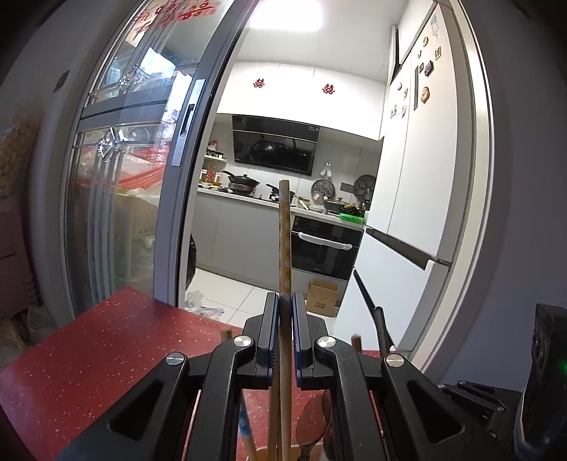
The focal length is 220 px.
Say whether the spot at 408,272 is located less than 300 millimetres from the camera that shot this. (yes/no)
No

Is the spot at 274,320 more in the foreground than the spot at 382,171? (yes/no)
Yes

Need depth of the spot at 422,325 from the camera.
488 millimetres

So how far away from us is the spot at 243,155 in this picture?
2306 millimetres

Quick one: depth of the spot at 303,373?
67 millimetres

